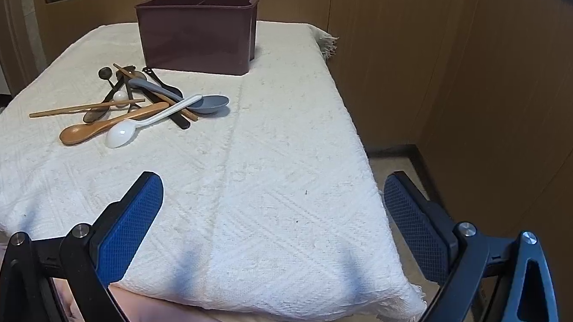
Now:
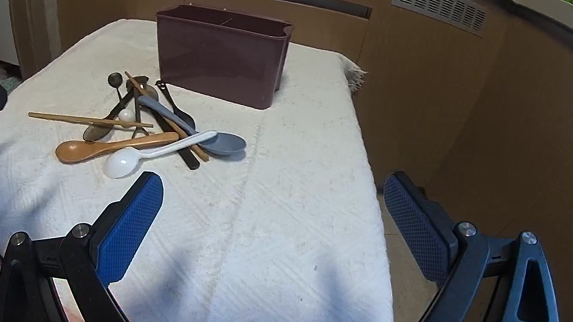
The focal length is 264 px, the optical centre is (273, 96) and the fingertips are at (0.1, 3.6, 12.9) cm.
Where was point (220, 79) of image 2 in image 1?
[200, 57]
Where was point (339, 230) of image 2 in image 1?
[324, 159]
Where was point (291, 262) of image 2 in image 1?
[283, 190]
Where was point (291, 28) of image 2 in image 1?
out of view
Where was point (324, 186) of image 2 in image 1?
[305, 126]
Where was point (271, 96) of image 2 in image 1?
[247, 64]
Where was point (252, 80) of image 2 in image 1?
[229, 53]
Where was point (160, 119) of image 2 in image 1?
[150, 94]
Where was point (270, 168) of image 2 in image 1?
[254, 117]
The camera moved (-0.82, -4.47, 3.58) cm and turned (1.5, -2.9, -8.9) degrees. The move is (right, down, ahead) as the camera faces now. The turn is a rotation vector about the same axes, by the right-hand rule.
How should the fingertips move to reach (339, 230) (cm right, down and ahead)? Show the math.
Match in image 1: (324, 159)
Lens distortion: too large to triangulate
Depth ≈ 21.4 cm
Right of the camera ≈ 6.1 cm
Down from the camera ≈ 12.3 cm
Offset = (right, down, depth) - fingertips = (6.1, 12.3, 21.4) - (0.1, 3.6, 12.9) = (6.0, 8.7, 8.5) cm
Is that point where the fingertips would close? no
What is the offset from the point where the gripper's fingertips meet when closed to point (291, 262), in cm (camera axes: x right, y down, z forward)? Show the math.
Match in image 1: (283, 190)
Lens distortion: too large to triangulate
Depth ≈ 18.1 cm
Right of the camera ≈ 1.4 cm
Down from the camera ≈ 13.4 cm
Offset = (right, down, depth) - fingertips = (1.4, 13.4, 18.1) - (0.1, 3.6, 12.9) = (1.3, 9.8, 5.2) cm
Is that point where the fingertips would close? no
